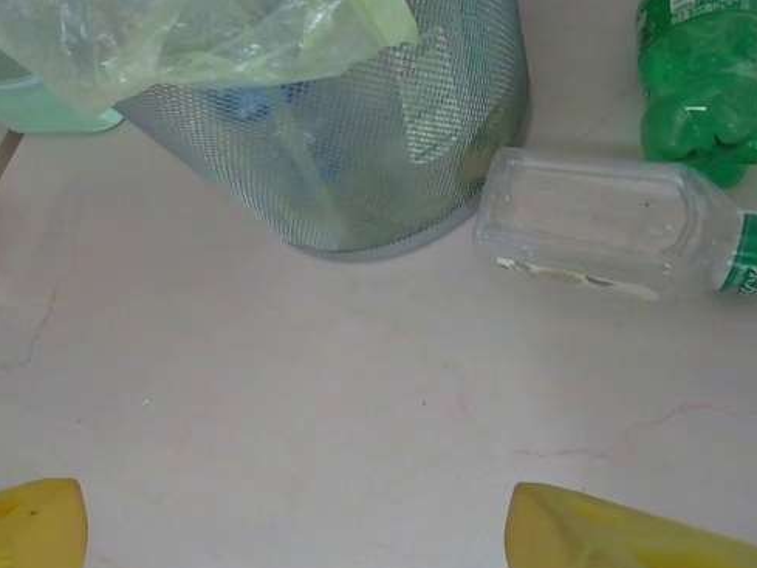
forward gap from the jaw tips along the approach axis to the green bottle = 26cm
gripper tip distance to the loose liner = 15cm
lateral gap from the fingertips to the green bottle = 21cm right
